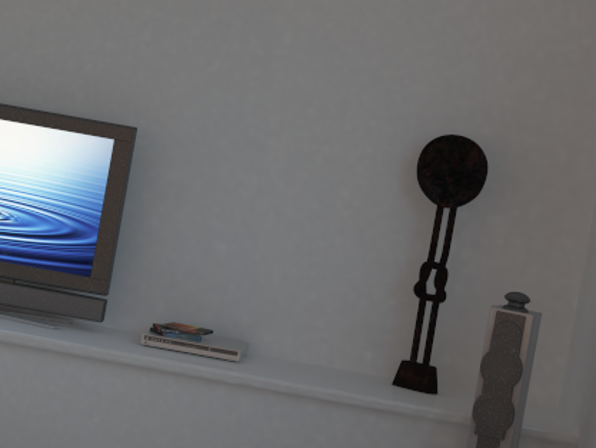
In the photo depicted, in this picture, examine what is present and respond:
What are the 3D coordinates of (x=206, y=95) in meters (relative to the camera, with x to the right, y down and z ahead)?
(-0.42, -0.59, 5.81)

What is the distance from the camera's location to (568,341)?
5.71 metres

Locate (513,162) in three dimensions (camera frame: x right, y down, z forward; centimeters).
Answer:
(98, -28, 572)

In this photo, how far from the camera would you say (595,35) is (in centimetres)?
568

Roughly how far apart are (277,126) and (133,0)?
0.88 m

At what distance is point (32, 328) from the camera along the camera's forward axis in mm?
5434

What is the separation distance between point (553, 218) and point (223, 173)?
1.52 meters

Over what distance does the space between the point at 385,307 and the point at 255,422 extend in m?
0.91

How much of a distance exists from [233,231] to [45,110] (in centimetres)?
103

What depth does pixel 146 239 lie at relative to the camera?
5850mm

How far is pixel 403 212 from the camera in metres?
5.76

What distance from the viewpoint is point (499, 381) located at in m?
4.80

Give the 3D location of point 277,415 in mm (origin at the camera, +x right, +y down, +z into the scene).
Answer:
(-80, 785, 5214)

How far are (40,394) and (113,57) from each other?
5.17ft

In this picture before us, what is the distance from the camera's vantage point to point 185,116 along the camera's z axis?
5.82 meters

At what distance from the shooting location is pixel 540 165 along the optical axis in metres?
5.71

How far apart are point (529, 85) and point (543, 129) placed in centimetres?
21

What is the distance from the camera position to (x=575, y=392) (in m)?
5.34
